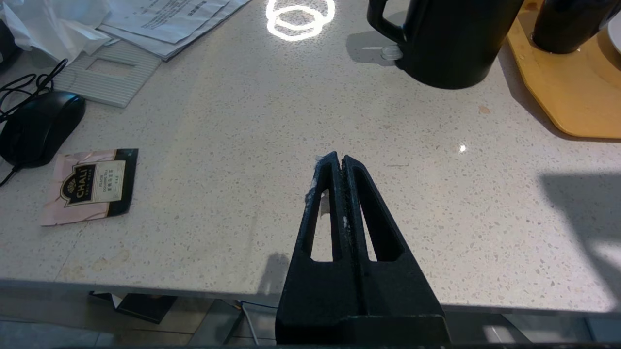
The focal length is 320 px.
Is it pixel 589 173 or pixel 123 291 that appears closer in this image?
pixel 123 291

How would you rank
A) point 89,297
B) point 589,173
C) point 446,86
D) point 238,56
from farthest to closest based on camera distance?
point 89,297, point 238,56, point 446,86, point 589,173

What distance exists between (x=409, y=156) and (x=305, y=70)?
0.200 m

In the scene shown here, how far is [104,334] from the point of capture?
103.4cm

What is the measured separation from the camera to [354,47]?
0.476 metres

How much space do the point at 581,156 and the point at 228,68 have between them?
0.471 meters

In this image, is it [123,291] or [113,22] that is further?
[113,22]

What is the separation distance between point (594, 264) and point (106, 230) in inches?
19.49

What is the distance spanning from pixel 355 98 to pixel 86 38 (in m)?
0.413

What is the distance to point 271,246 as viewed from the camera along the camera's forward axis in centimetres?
31.1

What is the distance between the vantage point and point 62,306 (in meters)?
0.803

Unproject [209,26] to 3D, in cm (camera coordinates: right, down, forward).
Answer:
(-16.3, -24.2, 50.5)

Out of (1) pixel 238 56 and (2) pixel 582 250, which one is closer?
(2) pixel 582 250

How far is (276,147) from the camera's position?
377mm

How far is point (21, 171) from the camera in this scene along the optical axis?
37.1 centimetres

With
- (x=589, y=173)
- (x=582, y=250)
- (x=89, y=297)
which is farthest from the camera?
(x=89, y=297)

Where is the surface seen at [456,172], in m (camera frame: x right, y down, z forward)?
(0.168, -0.002, 0.351)

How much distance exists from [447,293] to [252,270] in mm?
185

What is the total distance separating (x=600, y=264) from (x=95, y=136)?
0.584 m

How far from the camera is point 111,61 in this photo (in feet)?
1.534

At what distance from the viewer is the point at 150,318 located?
3.268 feet

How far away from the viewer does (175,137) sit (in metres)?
0.389

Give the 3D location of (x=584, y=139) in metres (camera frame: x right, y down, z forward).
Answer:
(0.338, -0.042, 0.372)
